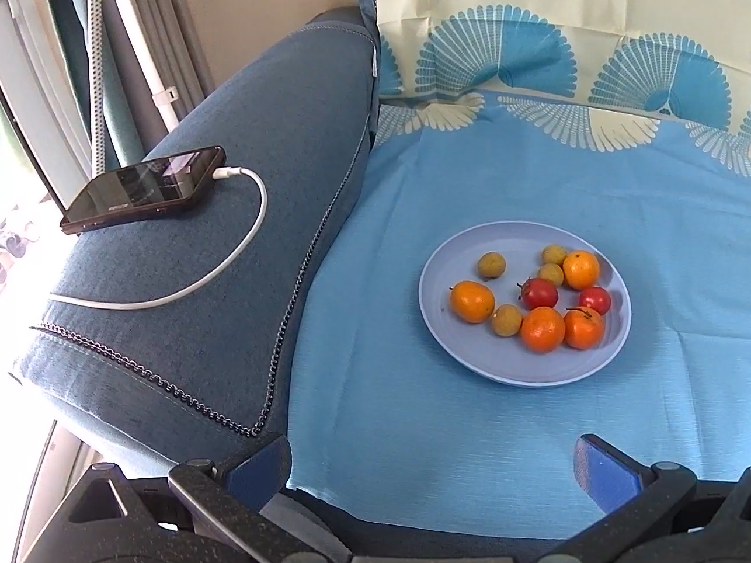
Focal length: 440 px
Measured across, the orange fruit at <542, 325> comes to 4 cm.
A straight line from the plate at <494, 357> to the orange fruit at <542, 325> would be 5 cm long.
